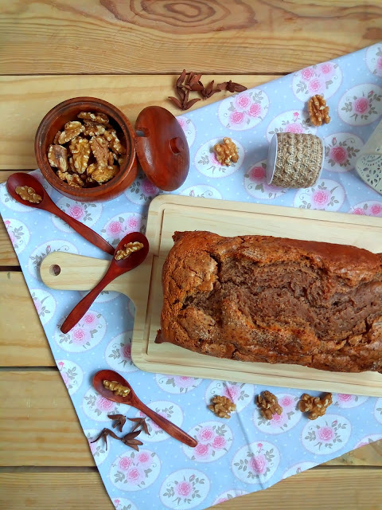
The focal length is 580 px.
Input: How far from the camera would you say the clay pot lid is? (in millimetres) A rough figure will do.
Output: About 554 mm from the camera.
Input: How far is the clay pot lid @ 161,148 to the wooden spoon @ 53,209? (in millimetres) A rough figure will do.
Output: Roughly 139 mm.
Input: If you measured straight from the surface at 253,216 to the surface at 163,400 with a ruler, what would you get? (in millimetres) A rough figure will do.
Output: The distance is about 215 mm.
